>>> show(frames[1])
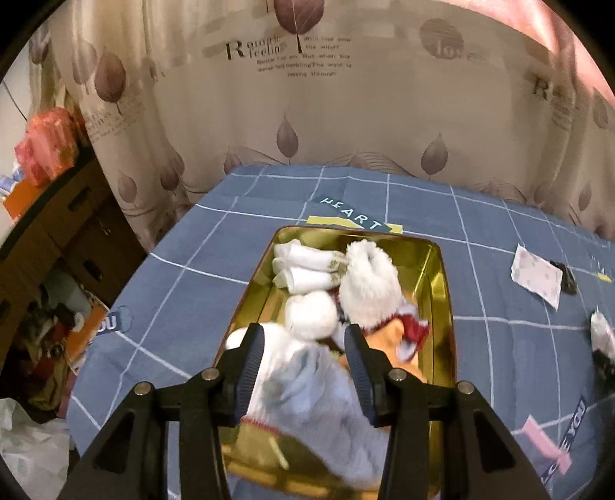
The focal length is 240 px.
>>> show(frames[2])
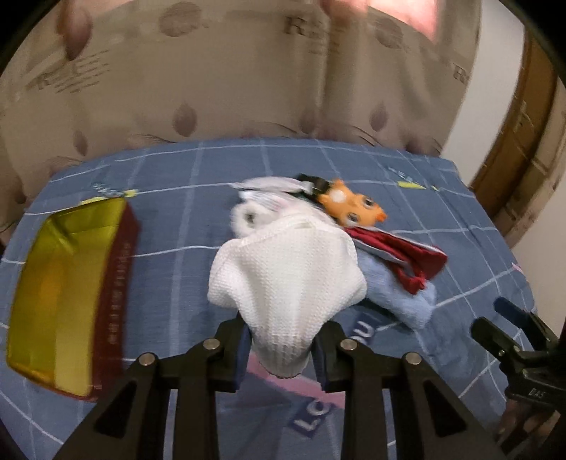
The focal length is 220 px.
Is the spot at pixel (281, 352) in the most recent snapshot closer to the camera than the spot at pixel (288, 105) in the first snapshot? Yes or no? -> yes
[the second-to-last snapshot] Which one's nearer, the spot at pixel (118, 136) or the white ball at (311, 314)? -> the white ball at (311, 314)
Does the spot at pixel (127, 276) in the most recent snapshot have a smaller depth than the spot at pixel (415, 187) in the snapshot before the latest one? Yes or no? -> yes
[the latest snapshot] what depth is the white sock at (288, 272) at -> 9.3 cm
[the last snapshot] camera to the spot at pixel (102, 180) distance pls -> 30.3 cm
